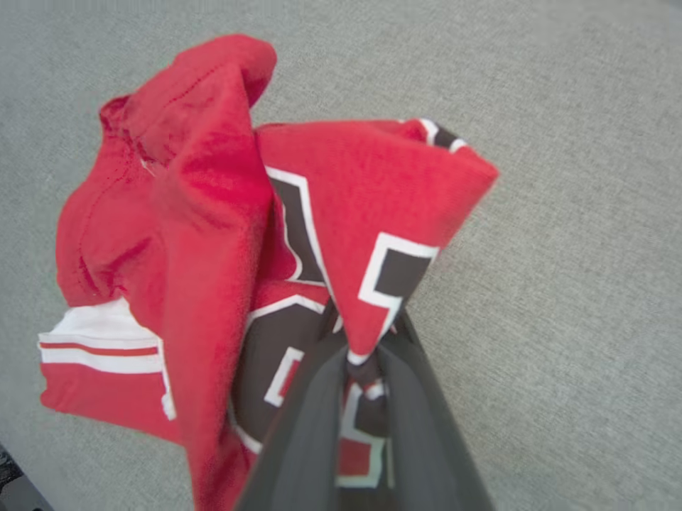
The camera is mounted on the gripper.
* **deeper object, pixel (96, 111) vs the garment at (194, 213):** pixel (96, 111)
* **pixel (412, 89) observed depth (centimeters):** 20.9
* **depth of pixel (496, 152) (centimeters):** 19.0
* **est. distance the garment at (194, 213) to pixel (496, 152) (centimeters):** 16.1
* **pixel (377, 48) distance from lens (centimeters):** 22.3
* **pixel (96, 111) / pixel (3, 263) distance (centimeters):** 12.5
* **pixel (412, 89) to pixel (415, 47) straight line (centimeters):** 3.4
